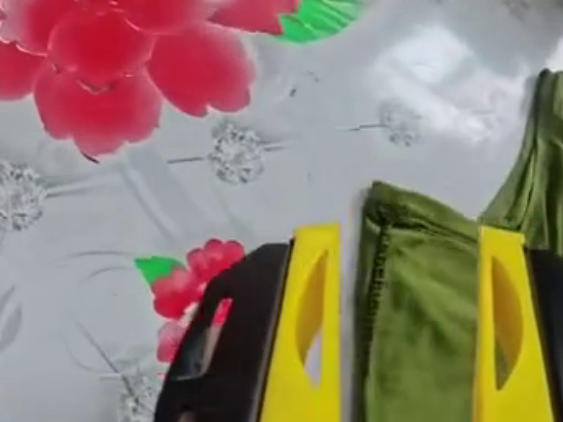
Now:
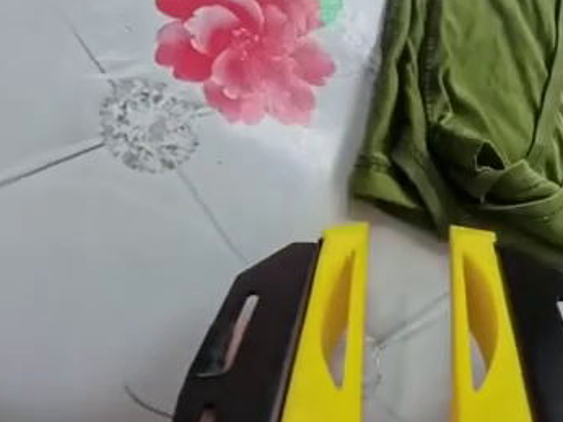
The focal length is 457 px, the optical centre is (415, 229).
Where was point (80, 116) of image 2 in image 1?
[106, 408]
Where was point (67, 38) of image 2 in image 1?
[89, 345]
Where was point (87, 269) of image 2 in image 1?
out of view
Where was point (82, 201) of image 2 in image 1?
out of view
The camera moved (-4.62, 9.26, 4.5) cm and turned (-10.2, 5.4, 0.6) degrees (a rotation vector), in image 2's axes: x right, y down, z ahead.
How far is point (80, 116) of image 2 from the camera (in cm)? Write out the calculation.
Match in image 1: (106, 408)
Lens distortion: too large to triangulate
Depth ≈ 12.9 cm
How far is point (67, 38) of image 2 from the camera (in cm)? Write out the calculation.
Match in image 1: (89, 345)
Lens distortion: too large to triangulate
Depth ≈ 12.6 cm
